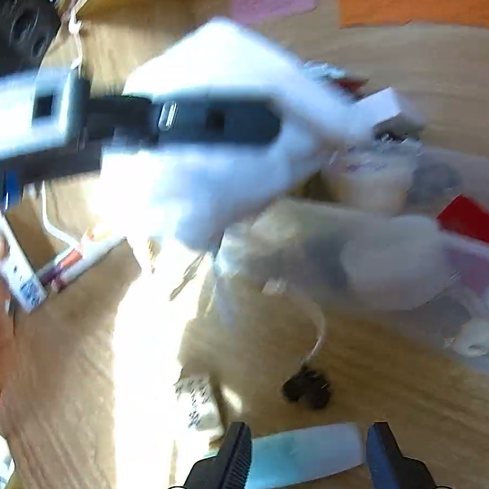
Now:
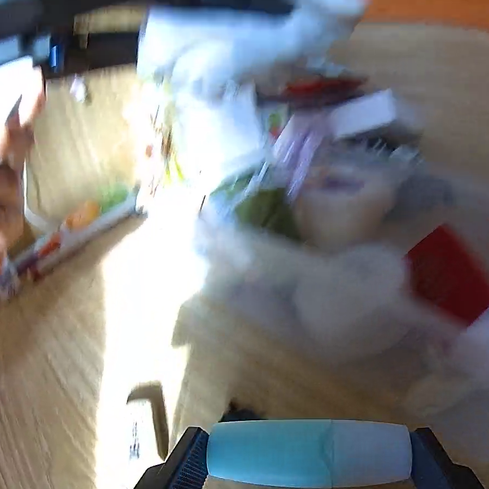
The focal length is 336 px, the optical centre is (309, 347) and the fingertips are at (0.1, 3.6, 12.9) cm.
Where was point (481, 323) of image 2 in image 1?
out of view
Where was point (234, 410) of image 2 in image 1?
[295, 371]
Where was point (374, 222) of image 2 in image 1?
[397, 199]
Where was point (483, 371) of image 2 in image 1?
out of view
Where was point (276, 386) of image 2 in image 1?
[331, 347]
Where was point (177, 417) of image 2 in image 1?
[235, 385]
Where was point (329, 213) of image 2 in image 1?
[357, 190]
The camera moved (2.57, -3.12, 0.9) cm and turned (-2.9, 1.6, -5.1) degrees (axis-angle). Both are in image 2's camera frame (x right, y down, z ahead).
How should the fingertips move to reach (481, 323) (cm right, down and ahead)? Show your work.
Same point in image 1: out of view, so can't triangulate
Depth ≈ 15.3 cm
Right of the camera ≈ 8.7 cm
Down from the camera ≈ -1.2 cm
From the fingertips = (right, down, depth) − fingertips = (8.7, -1.2, 15.3) − (0.1, 3.6, 12.9) = (8.6, -4.8, 2.4) cm
Between the fingers? no
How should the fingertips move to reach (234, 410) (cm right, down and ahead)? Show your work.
Same point in image 1: (295, 371)
Lens distortion: small
Without the rotation = (295, 371) rotated by (2.9, -1.6, 5.1) degrees = (284, 352)
Disparity in y = 352 − 410 = -58 px
Pixels from centre = 352 − 347 = 5 px
Depth = (focal length × move down − pixels from centre × move ahead) ÷ disparity = (336 × (-3.12) − 5 × 0.9) ÷ (-58) = (-1048.32 − 4.5) ÷ (-58) = -1052.82 ÷ (-58) = 18.2 cm
Right of the camera = (x − centre x) × depth ÷ focal length = (234 − 309) × 18.2 ÷ 336 = -4.1 cm
Down from the camera = (y − centre y) × depth ÷ focal length = (410 − 347) × 18.2 ÷ 336 = 3.4 cm
From the fingertips = (right, down, depth) − fingertips = (-4.1, 3.4, 18.2) − (0.1, 3.6, 12.9) = (-4.2, -0.2, 5.3) cm
Between the fingers? no
